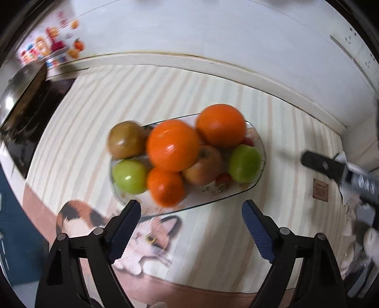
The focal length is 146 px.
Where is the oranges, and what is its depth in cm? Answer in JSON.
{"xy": [173, 145], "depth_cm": 15.8}
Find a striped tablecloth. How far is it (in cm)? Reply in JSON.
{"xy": [221, 241], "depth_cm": 21.7}
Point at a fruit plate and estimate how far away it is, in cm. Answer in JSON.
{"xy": [237, 192], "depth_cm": 21.9}
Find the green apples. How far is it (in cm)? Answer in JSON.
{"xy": [129, 176], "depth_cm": 19.5}
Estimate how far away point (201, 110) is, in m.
0.300
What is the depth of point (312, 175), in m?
0.260
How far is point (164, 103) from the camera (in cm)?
30.5
